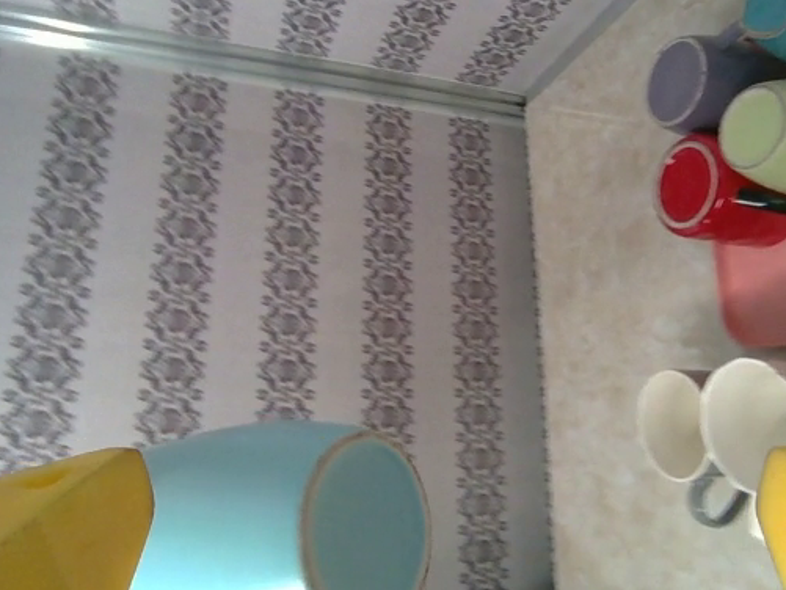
In order to align with the red mug, should the arm translate left or right?

Right.

How far does the hand need to go straight ahead to be even with the red mug?

35.9 cm.

